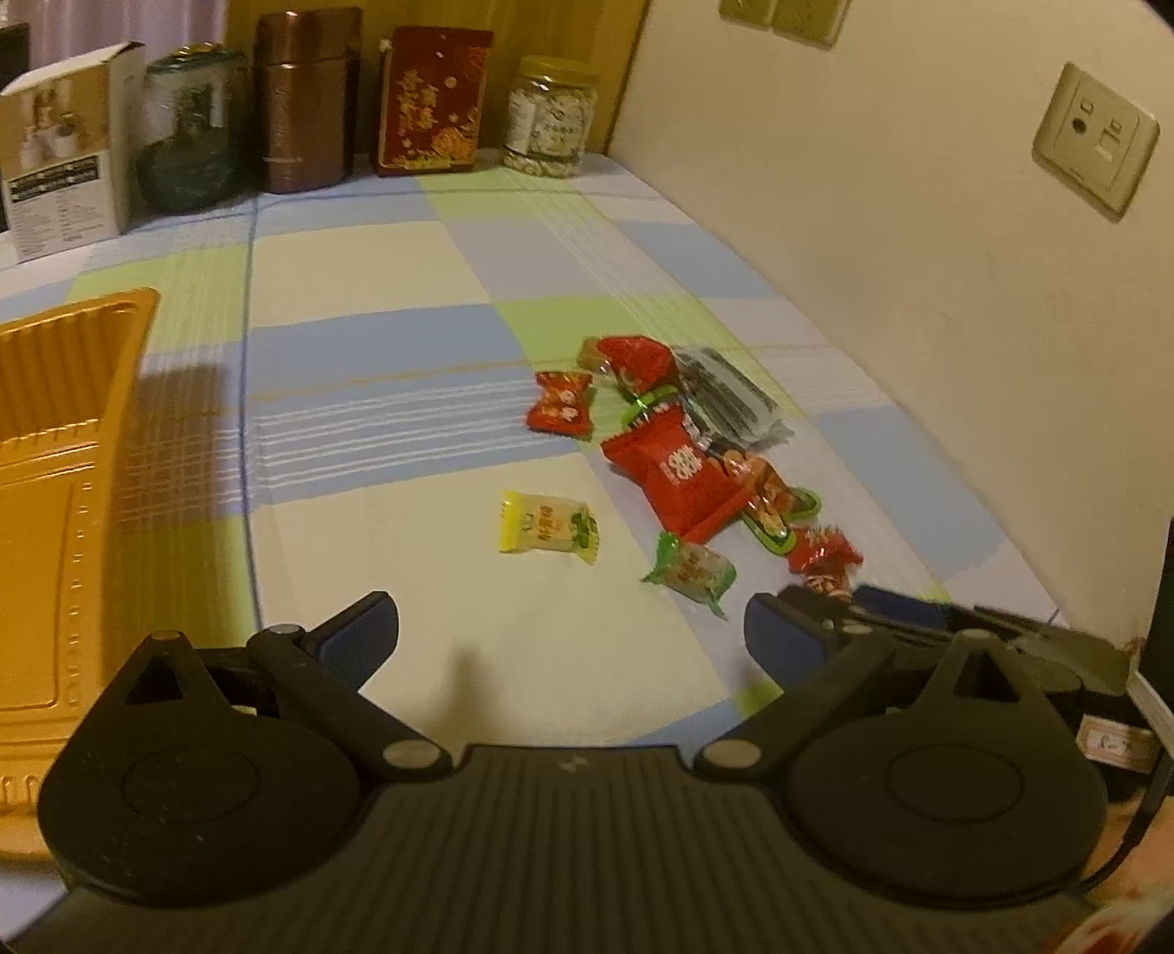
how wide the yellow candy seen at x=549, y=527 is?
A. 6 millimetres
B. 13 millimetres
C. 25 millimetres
C
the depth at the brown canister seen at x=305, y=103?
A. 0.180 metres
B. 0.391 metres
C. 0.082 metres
B
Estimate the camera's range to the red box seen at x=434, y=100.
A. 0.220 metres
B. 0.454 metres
B
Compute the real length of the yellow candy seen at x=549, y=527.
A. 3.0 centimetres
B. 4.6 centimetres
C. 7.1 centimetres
B
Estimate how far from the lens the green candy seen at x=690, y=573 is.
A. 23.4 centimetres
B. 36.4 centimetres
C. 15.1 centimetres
A
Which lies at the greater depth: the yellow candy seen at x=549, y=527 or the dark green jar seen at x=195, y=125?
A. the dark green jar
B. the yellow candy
A
